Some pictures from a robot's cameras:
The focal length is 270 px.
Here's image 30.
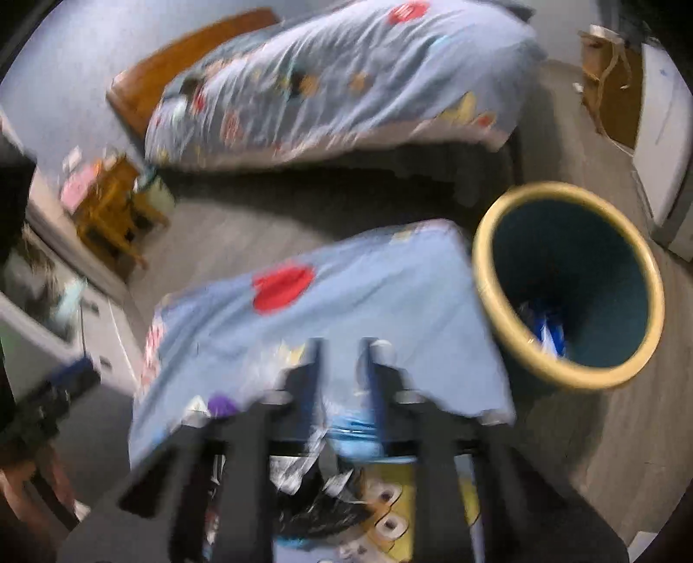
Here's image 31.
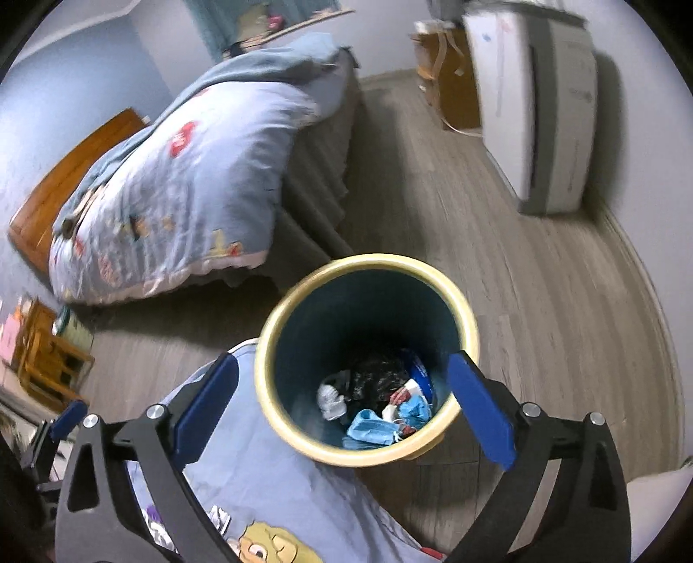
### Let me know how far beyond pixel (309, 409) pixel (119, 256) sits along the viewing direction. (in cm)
Around 25cm, I think.

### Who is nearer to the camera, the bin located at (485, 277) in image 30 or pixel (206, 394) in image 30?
The bin located at (485, 277) in image 30, it seems.

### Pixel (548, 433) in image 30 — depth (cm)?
Around 30cm.

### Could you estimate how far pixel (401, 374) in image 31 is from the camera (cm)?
The camera is 44cm from pixel (401, 374) in image 31.

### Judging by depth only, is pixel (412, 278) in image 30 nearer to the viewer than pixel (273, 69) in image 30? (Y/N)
Y

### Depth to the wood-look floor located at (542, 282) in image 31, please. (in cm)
The camera is 50cm from the wood-look floor located at (542, 282) in image 31.

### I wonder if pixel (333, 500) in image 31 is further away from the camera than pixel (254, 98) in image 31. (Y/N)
N

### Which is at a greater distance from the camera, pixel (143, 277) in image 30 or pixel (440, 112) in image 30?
Pixel (143, 277) in image 30, it's more distant.

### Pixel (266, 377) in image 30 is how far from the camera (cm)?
Maybe 28cm.

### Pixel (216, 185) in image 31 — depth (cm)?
Pixel (216, 185) in image 31 sits about 30cm away.

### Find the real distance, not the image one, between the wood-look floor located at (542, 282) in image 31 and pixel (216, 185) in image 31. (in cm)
Close to 68cm.

